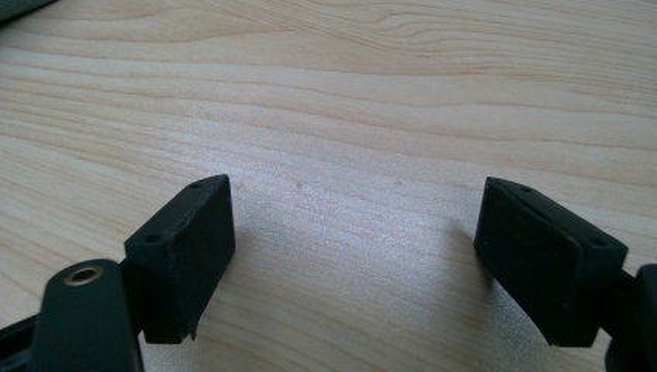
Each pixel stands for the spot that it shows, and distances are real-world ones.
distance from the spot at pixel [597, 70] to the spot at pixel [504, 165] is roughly 68 millimetres
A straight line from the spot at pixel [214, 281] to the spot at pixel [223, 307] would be 21 millimetres long.
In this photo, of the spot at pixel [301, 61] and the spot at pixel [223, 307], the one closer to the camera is the spot at pixel [223, 307].
